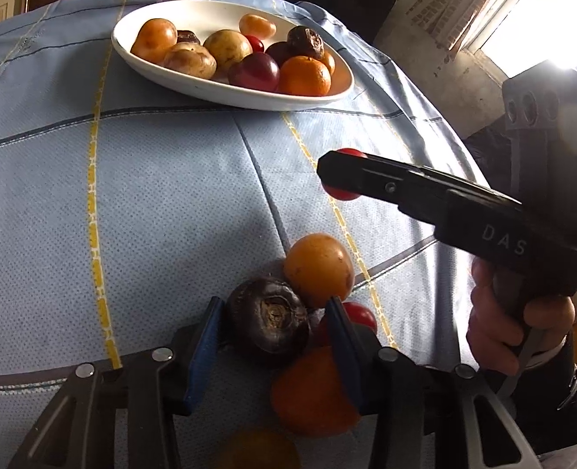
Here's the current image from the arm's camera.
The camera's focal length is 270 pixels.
how far apart the point at (388, 58) and the point at (135, 255)
[millimetres] Leave out the unit. 567
How far does the camera sit from the point at (353, 309) (millimetres)? Leave out the unit. 135
Checking: how far is the point at (264, 320) from my camera right now (millimetres)? Leave out the unit. 111
Find the distance between the point at (286, 406) and the point at (360, 334). [millimetres] Leave out the unit. 44
